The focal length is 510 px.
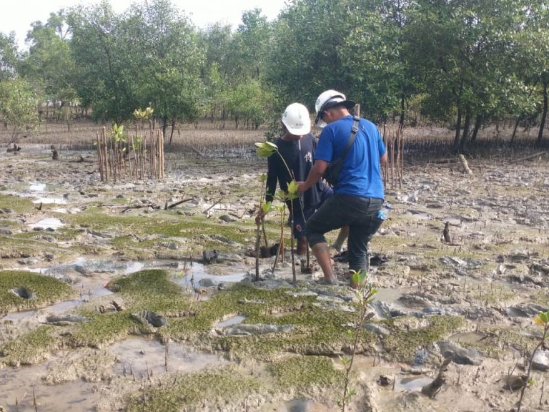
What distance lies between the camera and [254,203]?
34.1 feet

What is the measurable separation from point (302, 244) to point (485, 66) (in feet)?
46.9

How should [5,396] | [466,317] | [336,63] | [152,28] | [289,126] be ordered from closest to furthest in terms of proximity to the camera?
[5,396] < [466,317] < [289,126] < [336,63] < [152,28]

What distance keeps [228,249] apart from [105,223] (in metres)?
2.57

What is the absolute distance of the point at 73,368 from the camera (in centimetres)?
351

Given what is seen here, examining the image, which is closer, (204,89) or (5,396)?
(5,396)

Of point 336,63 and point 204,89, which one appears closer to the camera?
point 336,63

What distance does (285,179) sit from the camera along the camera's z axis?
232 inches

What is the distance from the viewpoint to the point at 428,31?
1798cm

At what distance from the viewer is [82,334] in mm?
3996

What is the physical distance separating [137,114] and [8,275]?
29.5 ft

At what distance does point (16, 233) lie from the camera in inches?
289

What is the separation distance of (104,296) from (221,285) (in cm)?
117

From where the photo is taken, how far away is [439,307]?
4.73 m

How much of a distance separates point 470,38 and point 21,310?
660 inches

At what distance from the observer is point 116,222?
8239mm

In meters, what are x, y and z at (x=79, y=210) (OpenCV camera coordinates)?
(-3.63, 0.09, 9.29)

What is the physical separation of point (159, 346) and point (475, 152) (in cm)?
1929

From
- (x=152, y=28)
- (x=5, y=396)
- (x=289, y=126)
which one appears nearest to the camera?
(x=5, y=396)

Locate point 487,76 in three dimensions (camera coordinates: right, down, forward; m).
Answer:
(7.14, -4.37, 17.62)

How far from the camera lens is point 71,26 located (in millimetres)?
24409

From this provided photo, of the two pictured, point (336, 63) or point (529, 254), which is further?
point (336, 63)

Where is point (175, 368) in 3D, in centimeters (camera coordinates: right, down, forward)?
(-70, 116, 358)
